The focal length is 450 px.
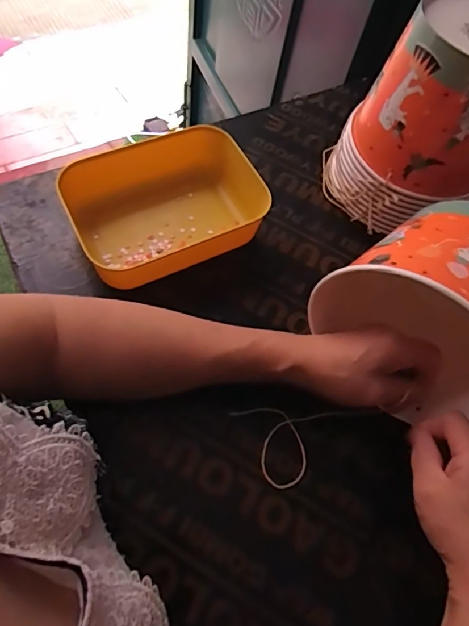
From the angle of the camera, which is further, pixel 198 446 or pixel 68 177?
pixel 68 177

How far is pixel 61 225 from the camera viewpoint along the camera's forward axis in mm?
465

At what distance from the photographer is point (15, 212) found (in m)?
0.468

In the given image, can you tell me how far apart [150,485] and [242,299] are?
19.2 cm

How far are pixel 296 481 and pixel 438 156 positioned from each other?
320 millimetres

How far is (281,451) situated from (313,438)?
0.099ft

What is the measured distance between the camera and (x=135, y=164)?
0.464 meters

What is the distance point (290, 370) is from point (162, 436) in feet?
0.403

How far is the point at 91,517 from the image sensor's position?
11.18 inches

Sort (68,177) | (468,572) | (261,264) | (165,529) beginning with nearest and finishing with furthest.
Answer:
(468,572), (165,529), (68,177), (261,264)

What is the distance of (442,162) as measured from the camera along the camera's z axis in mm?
421

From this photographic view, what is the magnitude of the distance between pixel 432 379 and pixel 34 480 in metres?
0.311

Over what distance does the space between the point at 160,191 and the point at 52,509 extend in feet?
1.110

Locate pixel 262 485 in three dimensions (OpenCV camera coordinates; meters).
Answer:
(0.022, 0.141, 0.378)

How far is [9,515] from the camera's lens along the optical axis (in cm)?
23.2

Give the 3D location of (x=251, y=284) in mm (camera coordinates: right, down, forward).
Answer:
(17, -31, 465)

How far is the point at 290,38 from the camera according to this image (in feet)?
2.645

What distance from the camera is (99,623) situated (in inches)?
9.46

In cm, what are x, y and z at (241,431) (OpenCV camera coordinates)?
(0.5, 10.1, 39.4)

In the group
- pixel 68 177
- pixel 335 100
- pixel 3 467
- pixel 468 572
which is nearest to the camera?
pixel 3 467

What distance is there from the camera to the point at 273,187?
52.1cm

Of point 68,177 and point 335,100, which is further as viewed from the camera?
point 335,100

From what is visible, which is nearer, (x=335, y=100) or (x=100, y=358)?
(x=100, y=358)
